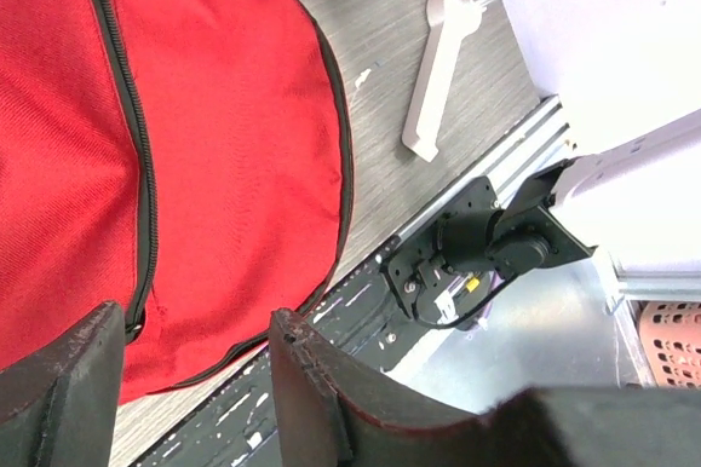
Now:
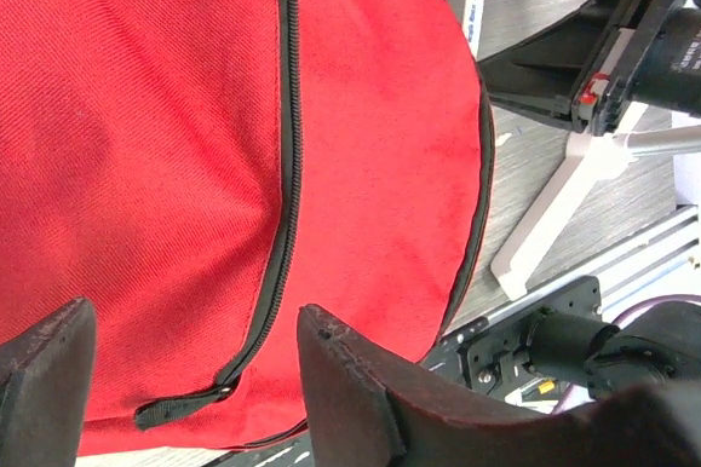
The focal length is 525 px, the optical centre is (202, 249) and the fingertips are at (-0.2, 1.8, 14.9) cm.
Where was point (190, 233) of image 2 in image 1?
[70, 200]
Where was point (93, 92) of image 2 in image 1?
out of view
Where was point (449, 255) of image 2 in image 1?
[329, 180]
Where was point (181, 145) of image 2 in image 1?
[35, 126]
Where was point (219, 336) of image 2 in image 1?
[114, 282]
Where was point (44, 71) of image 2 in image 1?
out of view
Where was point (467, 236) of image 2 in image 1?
[340, 160]
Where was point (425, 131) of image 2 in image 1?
[276, 76]
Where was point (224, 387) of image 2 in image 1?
[135, 326]
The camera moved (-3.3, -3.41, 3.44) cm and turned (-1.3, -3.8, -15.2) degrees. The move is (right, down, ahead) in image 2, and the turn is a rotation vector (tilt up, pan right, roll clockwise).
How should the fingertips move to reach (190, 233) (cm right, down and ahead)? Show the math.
Match in image 1: (70, 200)
Lens distortion: small
Corrected for the turn = (70, 200) rotated by (1.3, 3.8, 15.2) degrees = (124, 161)
Shift in y = 161 - 233 = -72 px
Pixels from centre = 161 - 249 = -88 px
Depth = (focal length × move down - pixels from centre × move ahead) / shift = (525 × (-3.41) - (-88) × 3.44) / (-72) = (-1790.25 - (-302.72)) / (-72) = -1487.53 / (-72) = 20.7 cm
Right of the camera = (x - centre x) × depth / focal length = (190 - 202) × 20.7 / 525 = -0.5 cm
Down from the camera = (y - centre y) × depth / focal length = (233 - 249) × 20.7 / 525 = -0.6 cm
From the fingertips = (right, down, depth) - fingertips = (-0.5, -0.6, 20.7) - (-0.2, 1.8, 14.9) = (-0.3, -2.4, 5.8) cm
Between the fingers? no
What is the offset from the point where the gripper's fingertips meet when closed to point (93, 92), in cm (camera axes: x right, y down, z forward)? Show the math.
Match in image 1: out of view, so can't triangulate
Estimated depth ≈ 18.3 cm
Right of the camera = (x - centre x) × depth / focal length = (93 - 202) × 18.3 / 525 = -3.8 cm
Down from the camera = (y - centre y) × depth / focal length = (92 - 249) × 18.3 / 525 = -5.5 cm
From the fingertips = (right, down, depth) - fingertips = (-3.8, -5.5, 18.3) - (-0.2, 1.8, 14.9) = (-3.6, -7.3, 3.4) cm
Between the fingers? no
